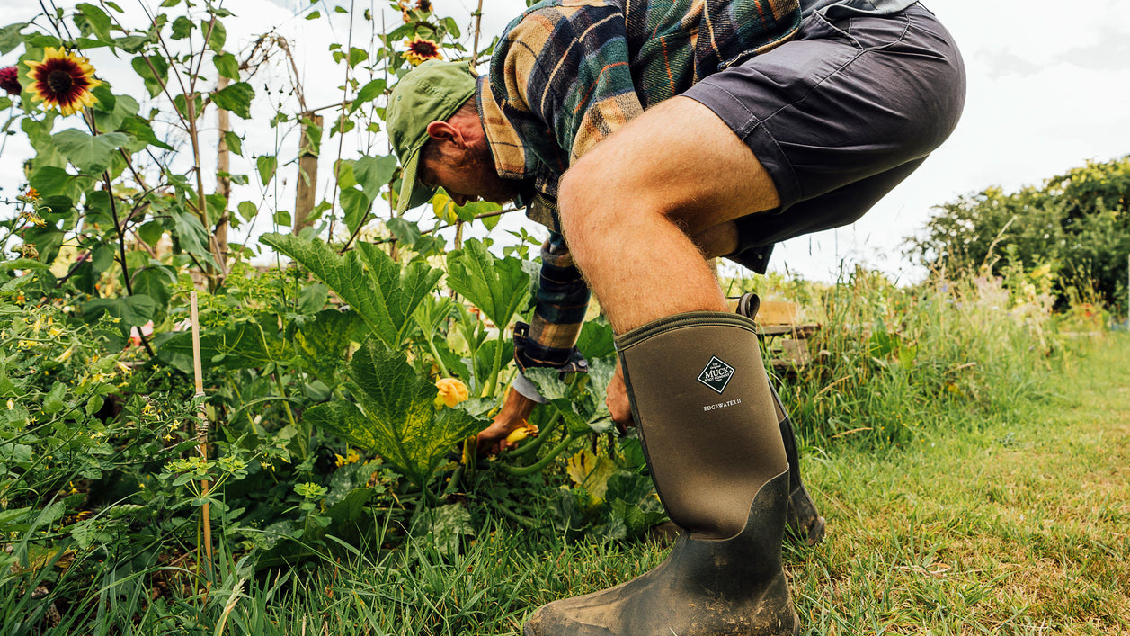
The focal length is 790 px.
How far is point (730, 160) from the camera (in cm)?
87.8
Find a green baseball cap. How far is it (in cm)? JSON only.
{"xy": [421, 111], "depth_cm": 127.2}
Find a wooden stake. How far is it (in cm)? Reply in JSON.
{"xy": [200, 423], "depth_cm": 99.9}
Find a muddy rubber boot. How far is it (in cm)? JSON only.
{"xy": [704, 502], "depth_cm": 85.4}
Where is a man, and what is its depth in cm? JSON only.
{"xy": [663, 201], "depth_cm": 85.9}
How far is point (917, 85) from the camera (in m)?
0.971
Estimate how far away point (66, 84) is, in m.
1.268
